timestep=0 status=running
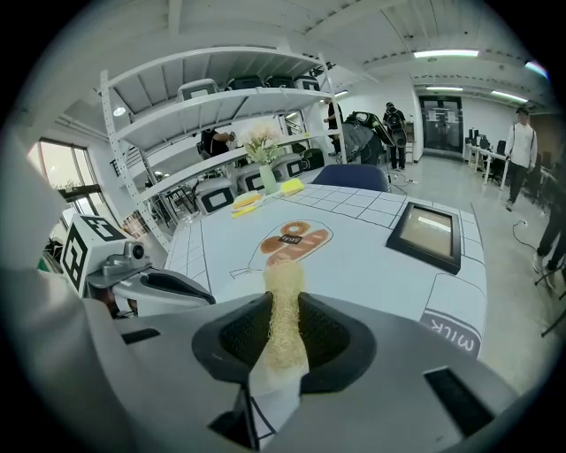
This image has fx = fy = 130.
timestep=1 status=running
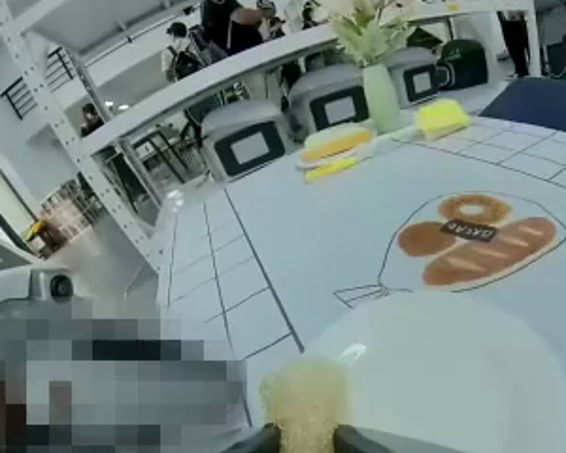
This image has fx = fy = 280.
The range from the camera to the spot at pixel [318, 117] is 113.8 centimetres.
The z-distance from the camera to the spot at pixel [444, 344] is 14.3 centimetres.
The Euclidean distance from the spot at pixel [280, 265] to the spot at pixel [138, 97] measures 565.1 centimetres.
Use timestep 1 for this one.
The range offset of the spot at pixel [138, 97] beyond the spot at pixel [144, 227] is 383.1 centimetres.
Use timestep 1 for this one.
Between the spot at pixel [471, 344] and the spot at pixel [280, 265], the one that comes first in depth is the spot at pixel [471, 344].
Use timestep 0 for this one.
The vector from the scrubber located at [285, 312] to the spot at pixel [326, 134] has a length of 159.1 centimetres.
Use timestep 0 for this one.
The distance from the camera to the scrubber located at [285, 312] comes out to 9.6 centimetres.
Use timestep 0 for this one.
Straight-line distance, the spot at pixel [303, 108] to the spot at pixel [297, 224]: 196.7 centimetres.
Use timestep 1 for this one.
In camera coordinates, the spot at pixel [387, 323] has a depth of 16.9 centimetres.
